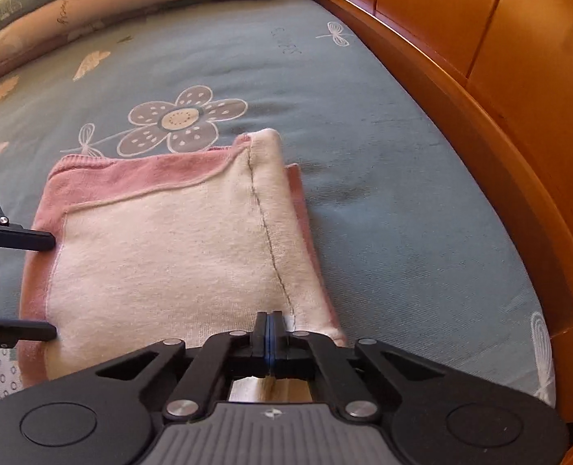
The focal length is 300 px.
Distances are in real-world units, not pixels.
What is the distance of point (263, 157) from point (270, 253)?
0.260ft

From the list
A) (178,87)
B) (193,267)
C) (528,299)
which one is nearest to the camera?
(193,267)

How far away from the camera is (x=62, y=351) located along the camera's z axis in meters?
0.142

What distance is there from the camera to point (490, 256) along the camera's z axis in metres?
0.259

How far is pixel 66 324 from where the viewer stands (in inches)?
5.96

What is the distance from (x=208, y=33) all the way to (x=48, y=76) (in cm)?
42.4

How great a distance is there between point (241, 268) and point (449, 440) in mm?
144

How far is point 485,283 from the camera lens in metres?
0.243

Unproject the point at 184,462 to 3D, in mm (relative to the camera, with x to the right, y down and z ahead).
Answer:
(-17, 40, 39)

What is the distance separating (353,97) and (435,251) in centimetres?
24.7

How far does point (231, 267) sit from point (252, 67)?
0.385 meters

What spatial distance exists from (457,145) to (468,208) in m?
0.088

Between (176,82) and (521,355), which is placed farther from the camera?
(176,82)

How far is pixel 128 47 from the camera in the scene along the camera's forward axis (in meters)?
0.522

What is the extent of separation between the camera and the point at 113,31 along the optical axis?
0.618m

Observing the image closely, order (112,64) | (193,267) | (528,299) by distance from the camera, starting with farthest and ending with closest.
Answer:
(112,64)
(528,299)
(193,267)

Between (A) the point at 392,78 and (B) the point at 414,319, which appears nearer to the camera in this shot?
(B) the point at 414,319

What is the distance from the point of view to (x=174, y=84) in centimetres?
41.2

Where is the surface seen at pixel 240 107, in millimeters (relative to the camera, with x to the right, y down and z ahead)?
(-58, -165, 370)

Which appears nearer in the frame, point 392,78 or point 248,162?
point 248,162

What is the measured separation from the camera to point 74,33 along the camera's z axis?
59.2cm

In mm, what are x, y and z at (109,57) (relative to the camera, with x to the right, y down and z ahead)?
(-383, -396, 503)

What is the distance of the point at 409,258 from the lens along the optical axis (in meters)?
0.255
